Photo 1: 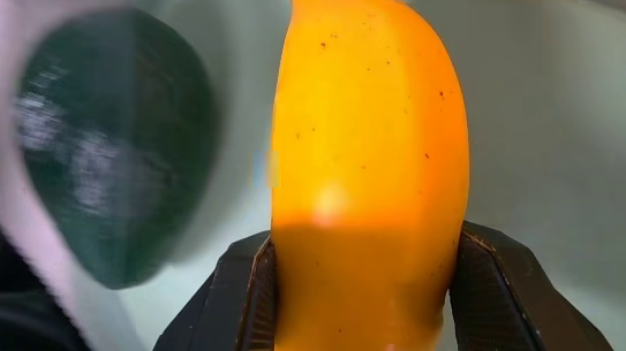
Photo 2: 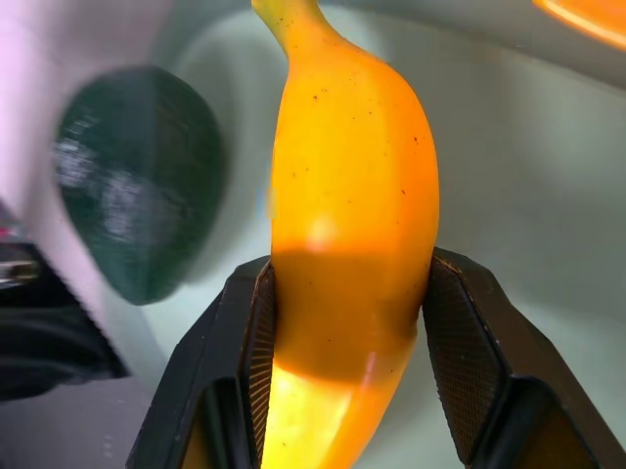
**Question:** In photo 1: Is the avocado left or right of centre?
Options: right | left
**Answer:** left

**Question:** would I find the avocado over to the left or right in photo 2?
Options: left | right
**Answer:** left

